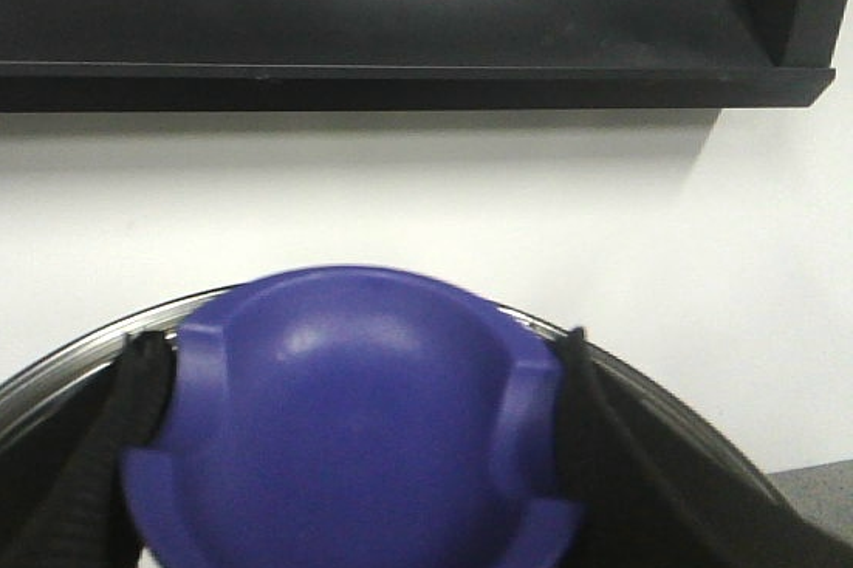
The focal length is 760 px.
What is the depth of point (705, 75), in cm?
41.0
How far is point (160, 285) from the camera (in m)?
0.424
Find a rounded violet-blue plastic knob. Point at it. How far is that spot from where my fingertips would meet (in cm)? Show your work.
Where the fingertips would meet: at (355, 389), depth ≈ 11.6 cm
Rounded violet-blue plastic knob: at (359, 420), depth ≈ 11.3 cm
Ahead = object depth - fingertip depth = 11.3 - 11.6 = -0.3 cm
Right of the fingertips ≈ 0.1 cm
Down from the fingertips ≈ 0.4 cm
Straight-line distance = √(ahead² + right² + down²) = √((-0.3)² + 0.1² + 0.4²) = 0.5 cm
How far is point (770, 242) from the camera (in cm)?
53.2
